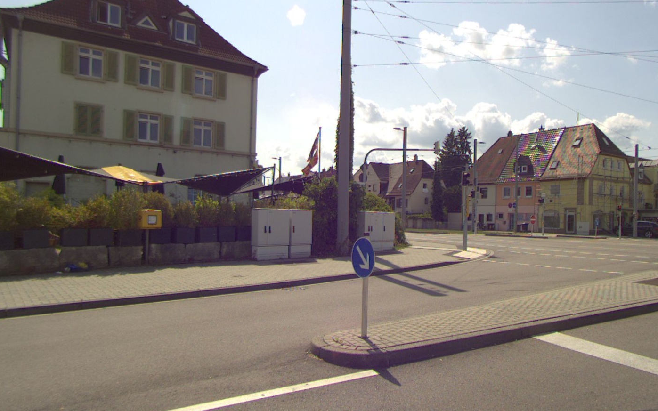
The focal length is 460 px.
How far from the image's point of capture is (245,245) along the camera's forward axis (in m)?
14.2

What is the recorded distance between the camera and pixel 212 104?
28817mm

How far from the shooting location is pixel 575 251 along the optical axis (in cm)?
1737

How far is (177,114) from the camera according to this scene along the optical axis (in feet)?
90.9

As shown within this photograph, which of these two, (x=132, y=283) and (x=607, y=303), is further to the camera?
(x=132, y=283)

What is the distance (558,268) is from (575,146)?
160 feet

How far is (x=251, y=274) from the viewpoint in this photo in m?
10.5

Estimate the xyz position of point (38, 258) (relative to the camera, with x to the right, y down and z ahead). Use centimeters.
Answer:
(-660, 116, 1070)

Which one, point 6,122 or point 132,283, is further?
point 6,122

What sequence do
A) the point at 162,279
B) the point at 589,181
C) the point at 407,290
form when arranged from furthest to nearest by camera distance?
the point at 589,181, the point at 162,279, the point at 407,290

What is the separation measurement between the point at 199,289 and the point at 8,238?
4.92 m

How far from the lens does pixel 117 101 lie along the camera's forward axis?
26.0 metres

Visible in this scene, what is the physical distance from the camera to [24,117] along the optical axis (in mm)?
23839

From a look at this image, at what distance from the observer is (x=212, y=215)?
1365 cm

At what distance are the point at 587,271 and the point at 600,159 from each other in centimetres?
4908

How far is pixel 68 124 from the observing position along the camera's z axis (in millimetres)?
24847

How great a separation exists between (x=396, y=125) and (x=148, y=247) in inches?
1189

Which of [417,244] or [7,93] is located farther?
[7,93]

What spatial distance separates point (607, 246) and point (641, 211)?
144 feet

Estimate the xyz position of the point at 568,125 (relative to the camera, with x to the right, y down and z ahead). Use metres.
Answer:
(29.98, -9.57, 57.29)

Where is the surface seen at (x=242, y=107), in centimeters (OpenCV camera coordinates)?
(-553, -604, 2983)

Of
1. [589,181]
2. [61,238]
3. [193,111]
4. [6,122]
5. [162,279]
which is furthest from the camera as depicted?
[589,181]

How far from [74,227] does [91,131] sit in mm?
16203
